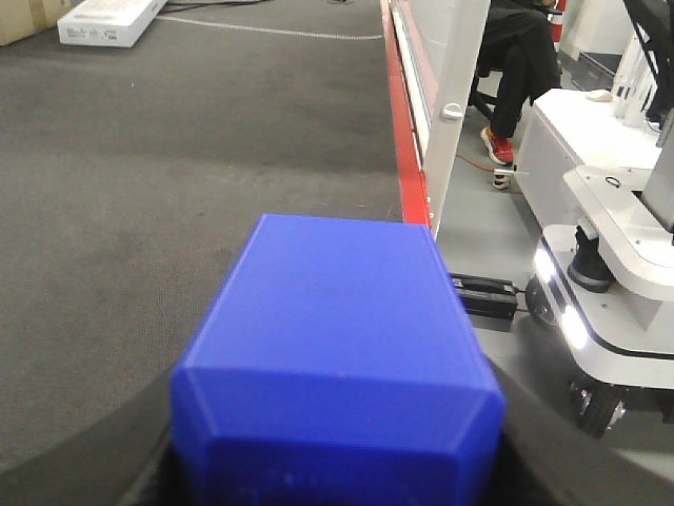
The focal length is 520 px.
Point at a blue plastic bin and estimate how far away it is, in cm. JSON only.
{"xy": [337, 337], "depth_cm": 8.4}
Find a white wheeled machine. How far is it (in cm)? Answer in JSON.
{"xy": [616, 275], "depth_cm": 109.0}
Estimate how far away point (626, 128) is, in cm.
186.4
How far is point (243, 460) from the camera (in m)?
0.07
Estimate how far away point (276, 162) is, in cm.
70.8
